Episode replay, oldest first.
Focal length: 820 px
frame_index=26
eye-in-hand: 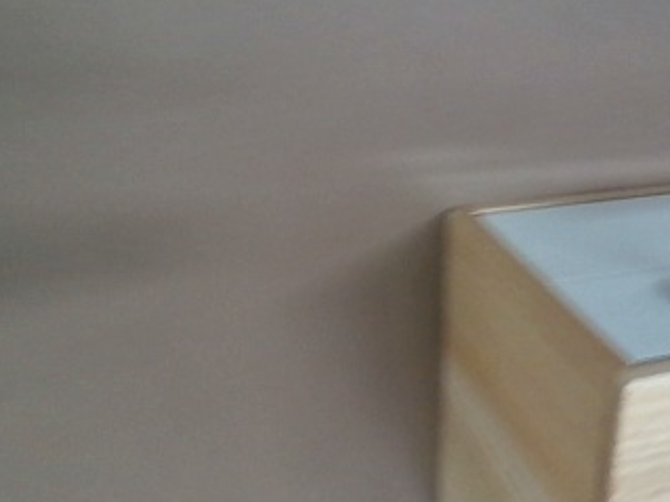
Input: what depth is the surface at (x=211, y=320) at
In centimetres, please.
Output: 49 cm
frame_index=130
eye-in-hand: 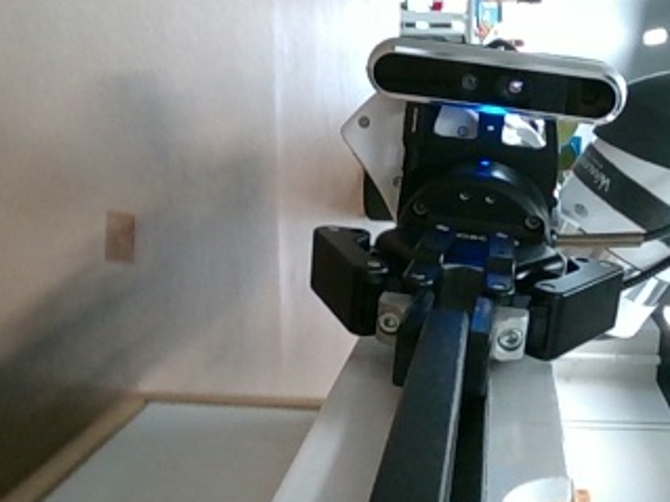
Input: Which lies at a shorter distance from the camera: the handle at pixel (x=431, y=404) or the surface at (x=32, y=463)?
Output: the handle at pixel (x=431, y=404)
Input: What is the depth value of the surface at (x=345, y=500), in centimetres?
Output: 18 cm
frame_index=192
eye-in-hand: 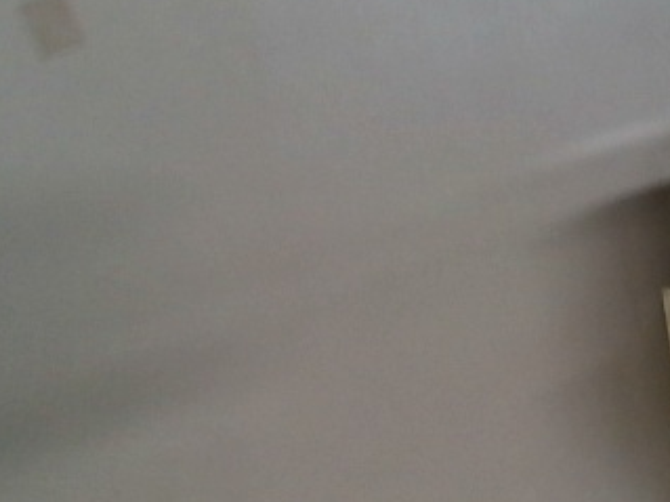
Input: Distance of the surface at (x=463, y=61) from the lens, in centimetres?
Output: 48 cm
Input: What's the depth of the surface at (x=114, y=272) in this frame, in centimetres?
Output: 48 cm
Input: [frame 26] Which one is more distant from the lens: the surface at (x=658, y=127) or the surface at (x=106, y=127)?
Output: the surface at (x=658, y=127)
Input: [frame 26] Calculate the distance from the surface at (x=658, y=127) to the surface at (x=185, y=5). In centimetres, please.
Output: 30 cm
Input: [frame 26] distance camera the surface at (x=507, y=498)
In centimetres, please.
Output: 45 cm
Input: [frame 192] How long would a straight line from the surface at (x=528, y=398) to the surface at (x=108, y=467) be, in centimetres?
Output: 27 cm
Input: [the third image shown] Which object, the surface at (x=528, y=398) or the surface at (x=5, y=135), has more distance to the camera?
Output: the surface at (x=528, y=398)
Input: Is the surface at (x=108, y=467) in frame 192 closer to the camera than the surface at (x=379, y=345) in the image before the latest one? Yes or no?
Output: no
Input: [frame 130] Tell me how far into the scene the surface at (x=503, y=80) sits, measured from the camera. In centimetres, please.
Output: 28 cm
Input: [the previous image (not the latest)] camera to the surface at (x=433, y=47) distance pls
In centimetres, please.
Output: 29 cm
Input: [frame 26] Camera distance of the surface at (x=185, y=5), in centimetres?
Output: 42 cm
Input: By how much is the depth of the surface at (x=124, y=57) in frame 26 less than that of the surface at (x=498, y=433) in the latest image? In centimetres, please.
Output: 12 cm
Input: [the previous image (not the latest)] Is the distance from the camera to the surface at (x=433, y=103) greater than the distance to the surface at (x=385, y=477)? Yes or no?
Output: yes
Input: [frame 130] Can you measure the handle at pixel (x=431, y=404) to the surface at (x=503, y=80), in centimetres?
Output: 15 cm
